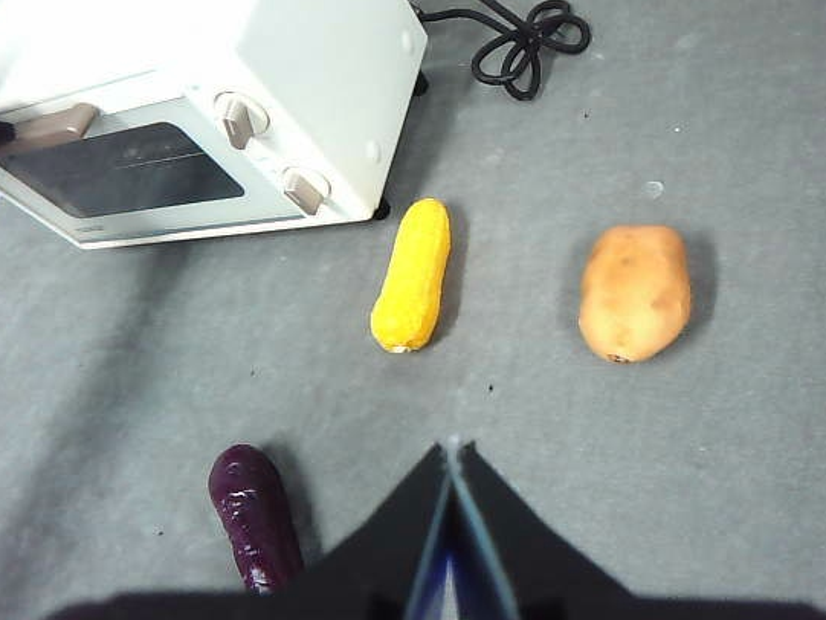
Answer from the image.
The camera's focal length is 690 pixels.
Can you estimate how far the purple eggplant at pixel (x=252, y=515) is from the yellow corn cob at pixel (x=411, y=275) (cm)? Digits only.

19.3

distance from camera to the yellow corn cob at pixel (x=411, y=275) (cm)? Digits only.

49.1

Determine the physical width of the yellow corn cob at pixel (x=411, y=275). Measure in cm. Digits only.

4.2

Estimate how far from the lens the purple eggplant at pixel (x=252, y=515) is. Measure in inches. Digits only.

17.7

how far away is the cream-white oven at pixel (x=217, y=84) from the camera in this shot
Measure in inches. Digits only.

17.5

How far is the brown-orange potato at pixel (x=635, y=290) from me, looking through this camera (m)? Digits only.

0.392

